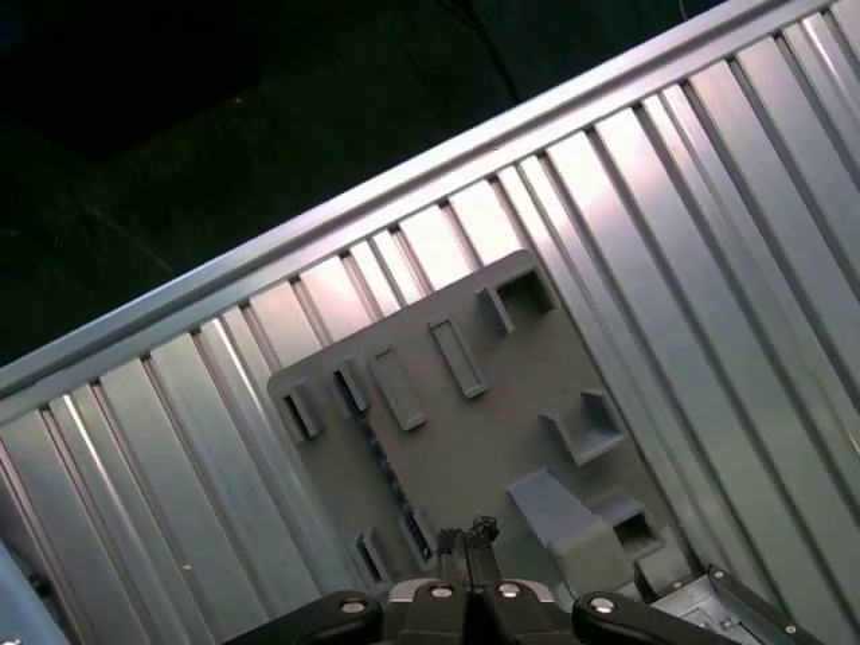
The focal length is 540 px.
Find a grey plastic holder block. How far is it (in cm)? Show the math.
Location: (583, 544)
Edges: (547, 548), (597, 516)
Size in pixels = √((597 − 547)² + (548 − 516)²) = 59 px
True size ≈ 2.7 cm
Distance from the camera = focal length × true size ÷ size in pixels = 540 × 2.7 ÷ 59 = 24.7 cm
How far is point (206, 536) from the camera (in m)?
0.367
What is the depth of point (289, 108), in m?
1.211
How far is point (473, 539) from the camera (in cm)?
16.1
